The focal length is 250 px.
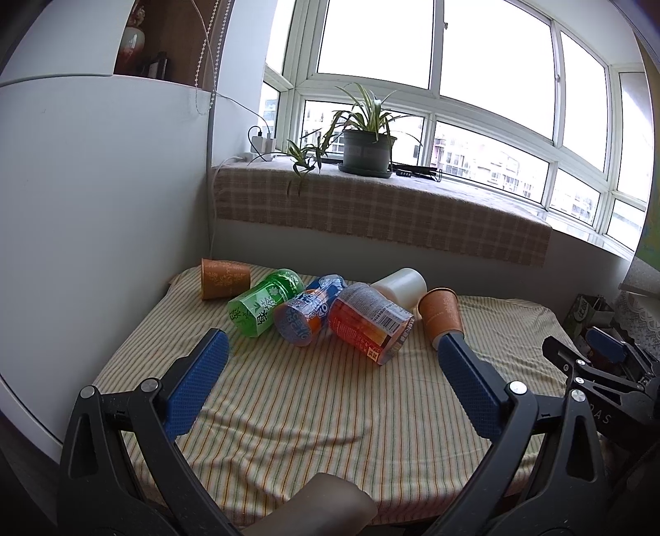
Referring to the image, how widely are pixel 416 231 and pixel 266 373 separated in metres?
0.44

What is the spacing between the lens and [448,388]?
0.916ft

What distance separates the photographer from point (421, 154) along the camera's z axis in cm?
116.5

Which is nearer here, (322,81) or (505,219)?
(505,219)

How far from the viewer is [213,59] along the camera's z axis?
402 millimetres

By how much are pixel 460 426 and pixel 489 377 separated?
0.786 ft

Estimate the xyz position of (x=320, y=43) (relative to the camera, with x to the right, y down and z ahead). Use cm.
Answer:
(-5.3, -108.5, 92.5)

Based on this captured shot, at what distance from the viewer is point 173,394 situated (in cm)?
6.1

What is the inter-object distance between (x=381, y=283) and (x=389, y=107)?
1067 millimetres

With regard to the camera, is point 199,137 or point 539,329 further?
point 199,137

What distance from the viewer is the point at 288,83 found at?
0.93 m

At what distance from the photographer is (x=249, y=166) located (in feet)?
1.86

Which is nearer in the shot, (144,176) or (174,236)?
(144,176)

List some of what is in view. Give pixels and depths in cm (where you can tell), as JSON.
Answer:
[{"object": "white wall", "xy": [102, 205]}, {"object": "white cup", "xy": [399, 287], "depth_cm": 37.7}, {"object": "orange-labelled bottle", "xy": [367, 325], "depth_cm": 29.8}, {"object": "blue-orange bottle", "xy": [307, 315], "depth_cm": 31.1}, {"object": "potted plant", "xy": [367, 146], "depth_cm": 57.9}, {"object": "green bottle", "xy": [264, 303], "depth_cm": 32.7}]

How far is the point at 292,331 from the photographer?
0.33 metres

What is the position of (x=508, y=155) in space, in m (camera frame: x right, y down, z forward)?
(1.010, -0.601, 1.092)

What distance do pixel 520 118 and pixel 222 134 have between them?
1519 mm

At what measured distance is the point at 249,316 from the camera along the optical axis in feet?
1.01
